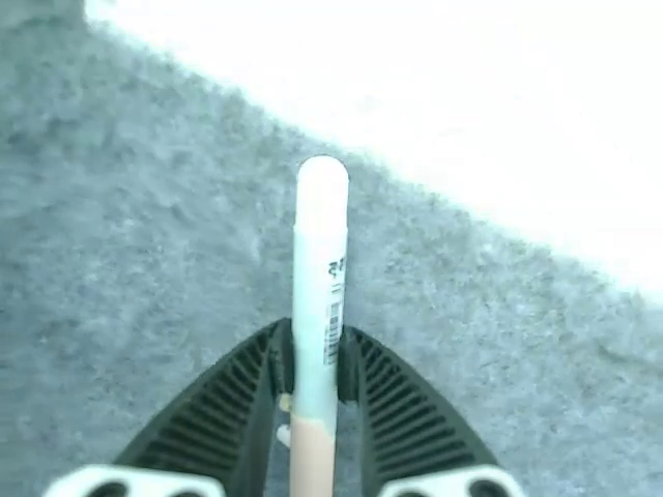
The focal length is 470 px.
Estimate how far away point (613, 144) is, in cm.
13.4
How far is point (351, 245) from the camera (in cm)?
14.2
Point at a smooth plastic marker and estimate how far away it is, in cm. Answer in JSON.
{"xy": [321, 220], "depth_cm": 11.0}
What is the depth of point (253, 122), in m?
0.134
